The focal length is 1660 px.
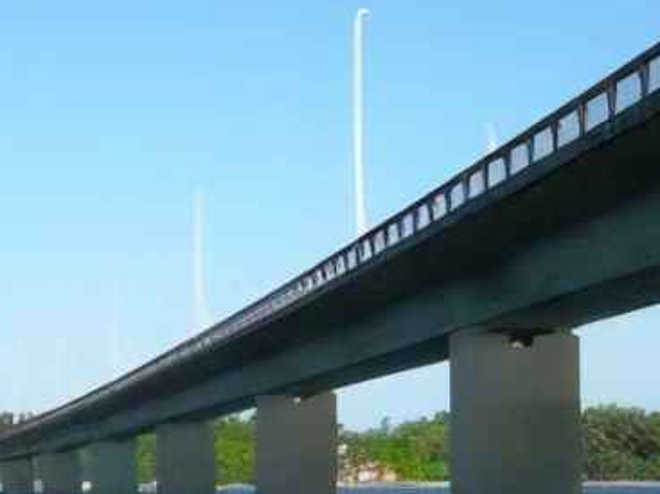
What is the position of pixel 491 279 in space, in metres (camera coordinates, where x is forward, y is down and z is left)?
(48.97, 0.95, -4.60)

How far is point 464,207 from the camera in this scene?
44.4m

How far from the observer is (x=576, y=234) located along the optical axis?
141ft

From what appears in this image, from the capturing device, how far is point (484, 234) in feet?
150

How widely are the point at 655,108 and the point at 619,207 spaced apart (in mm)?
7410

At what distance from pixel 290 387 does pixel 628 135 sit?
1667 inches

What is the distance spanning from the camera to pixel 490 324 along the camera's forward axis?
163 ft

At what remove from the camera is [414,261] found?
50.4 m

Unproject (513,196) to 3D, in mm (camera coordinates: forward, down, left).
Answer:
(41409, -1198, -4385)

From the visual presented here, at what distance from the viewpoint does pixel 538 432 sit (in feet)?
166

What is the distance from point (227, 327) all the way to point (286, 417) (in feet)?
19.4

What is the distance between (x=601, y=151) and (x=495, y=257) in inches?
470

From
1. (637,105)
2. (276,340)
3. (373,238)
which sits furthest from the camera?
(276,340)

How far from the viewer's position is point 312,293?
59761mm

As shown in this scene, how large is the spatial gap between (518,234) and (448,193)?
2.63m

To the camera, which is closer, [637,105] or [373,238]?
[637,105]

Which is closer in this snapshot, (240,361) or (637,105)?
(637,105)

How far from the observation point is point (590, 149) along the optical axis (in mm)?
36388

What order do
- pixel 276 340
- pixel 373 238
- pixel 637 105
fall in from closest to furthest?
1. pixel 637 105
2. pixel 373 238
3. pixel 276 340

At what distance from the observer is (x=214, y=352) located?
7710cm

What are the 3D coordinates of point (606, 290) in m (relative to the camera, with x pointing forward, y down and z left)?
(43.44, 1.12, -6.93)

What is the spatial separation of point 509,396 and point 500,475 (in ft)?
7.74
